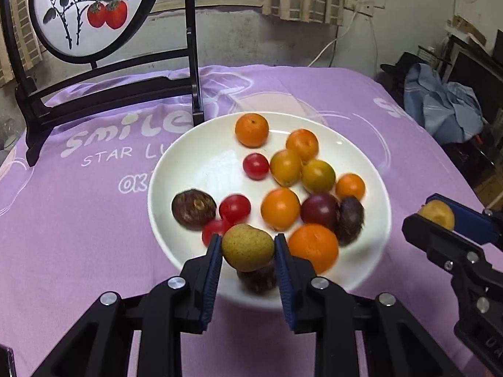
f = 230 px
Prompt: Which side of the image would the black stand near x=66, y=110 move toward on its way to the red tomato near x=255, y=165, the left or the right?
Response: right

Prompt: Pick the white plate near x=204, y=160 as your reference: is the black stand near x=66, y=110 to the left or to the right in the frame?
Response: left

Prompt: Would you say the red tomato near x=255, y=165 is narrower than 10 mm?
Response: no

